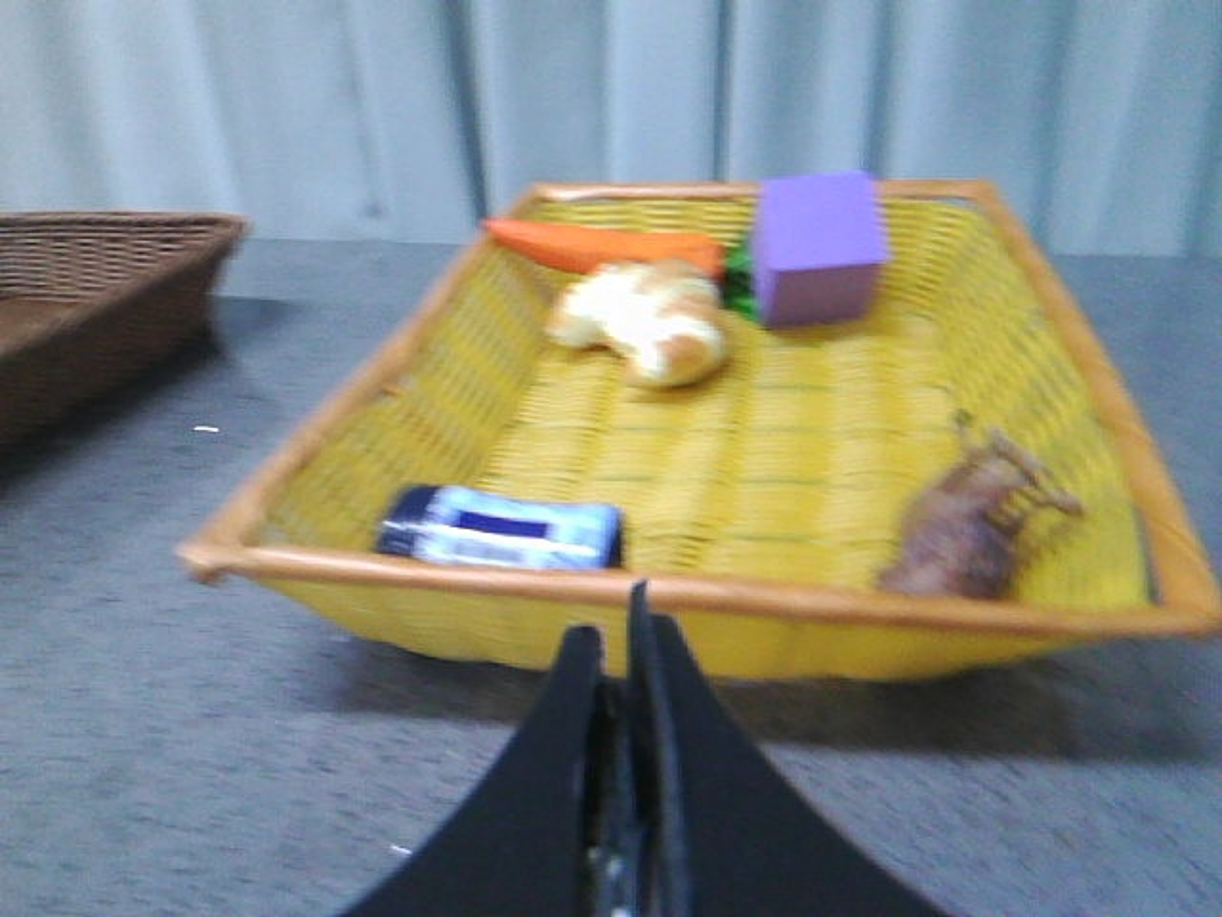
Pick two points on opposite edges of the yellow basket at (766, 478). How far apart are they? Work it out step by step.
Actual size ≈ 31.6 cm
Opposite edges: (204, 528), (1128, 397)
Size in pixels = √((1128 - 204)² + (528 - 397)²) = 933 px
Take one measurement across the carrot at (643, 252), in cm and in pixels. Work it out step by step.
Actual size ≈ 12.9 cm
Opposite edges: (499, 242), (722, 259)
Size in pixels = √((722 - 499)² + (259 - 242)²) = 224 px
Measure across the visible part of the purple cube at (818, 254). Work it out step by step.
Actual size ≈ 8.0 cm
Opposite edges: (813, 174), (824, 321)
Size in pixels = √((824 - 813)² + (321 - 174)²) = 147 px
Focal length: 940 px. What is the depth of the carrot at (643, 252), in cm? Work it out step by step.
Depth = focal length · actual size / size in pixels = 940 · 12.9 / 224 = 54.1 cm
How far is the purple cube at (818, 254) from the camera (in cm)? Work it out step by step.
Depth = focal length · actual size / size in pixels = 940 · 8.0 / 147 = 51.2 cm
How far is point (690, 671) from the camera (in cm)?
9.8
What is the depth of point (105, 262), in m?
0.643
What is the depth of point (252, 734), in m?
0.305
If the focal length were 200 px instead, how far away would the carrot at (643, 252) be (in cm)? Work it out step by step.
Depth = focal length · actual size / size in pixels = 200 · 12.9 / 224 = 11.5 cm
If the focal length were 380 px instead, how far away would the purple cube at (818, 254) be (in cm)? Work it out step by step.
Depth = focal length · actual size / size in pixels = 380 · 8.0 / 147 = 20.7 cm
